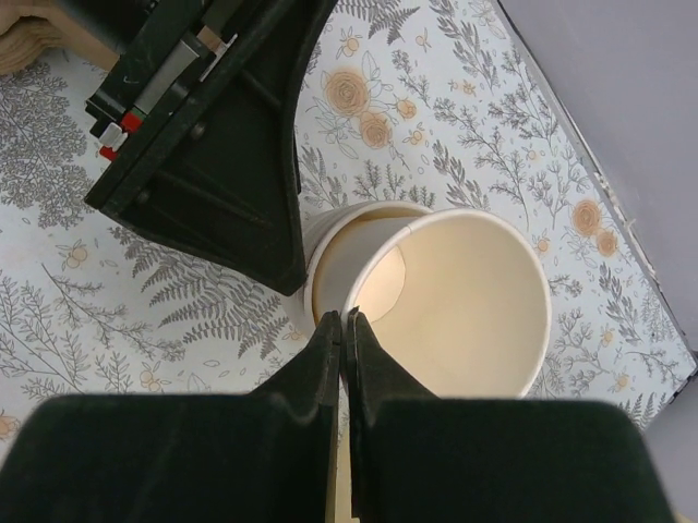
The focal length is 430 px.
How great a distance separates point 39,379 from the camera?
0.311 m

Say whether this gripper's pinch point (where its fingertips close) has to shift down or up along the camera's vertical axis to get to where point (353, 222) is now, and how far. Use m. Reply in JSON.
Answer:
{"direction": "up", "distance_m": 0.039}

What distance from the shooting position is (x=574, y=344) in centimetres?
46.3

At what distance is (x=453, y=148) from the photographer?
408mm

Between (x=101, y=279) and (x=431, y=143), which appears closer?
(x=101, y=279)

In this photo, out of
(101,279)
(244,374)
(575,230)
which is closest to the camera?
(101,279)

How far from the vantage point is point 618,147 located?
44.0 centimetres

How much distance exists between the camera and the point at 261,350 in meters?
0.360

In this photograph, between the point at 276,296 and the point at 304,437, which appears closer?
the point at 304,437

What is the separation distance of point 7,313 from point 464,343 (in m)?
0.316

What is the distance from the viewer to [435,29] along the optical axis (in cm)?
39.8

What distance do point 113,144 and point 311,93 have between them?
0.247m

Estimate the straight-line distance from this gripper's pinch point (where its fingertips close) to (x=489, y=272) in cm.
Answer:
7.0

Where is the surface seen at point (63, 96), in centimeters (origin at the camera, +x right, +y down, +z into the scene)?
(-20.8, -12.4, 30.8)

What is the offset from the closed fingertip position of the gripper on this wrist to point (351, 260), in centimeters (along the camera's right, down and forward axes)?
(0.2, -2.1, 0.4)

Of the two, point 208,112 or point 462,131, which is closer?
point 208,112

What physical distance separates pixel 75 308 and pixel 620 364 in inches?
21.48

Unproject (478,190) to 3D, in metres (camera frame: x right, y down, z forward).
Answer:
(0.126, -0.074, 0.418)

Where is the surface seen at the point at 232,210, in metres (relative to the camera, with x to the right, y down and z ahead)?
(-0.041, -0.019, 0.150)

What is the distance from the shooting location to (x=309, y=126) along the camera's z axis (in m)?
0.365

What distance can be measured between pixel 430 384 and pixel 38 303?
28.8 centimetres

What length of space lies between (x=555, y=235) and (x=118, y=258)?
16.28 inches

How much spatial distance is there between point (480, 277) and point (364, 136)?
0.233m

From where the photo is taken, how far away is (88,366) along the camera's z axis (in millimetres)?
320

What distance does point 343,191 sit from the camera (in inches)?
14.81

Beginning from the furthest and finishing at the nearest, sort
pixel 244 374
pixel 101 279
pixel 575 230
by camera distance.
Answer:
pixel 575 230, pixel 244 374, pixel 101 279

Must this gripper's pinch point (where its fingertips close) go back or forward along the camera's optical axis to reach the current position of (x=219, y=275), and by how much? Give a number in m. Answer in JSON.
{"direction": "forward", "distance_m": 0.198}
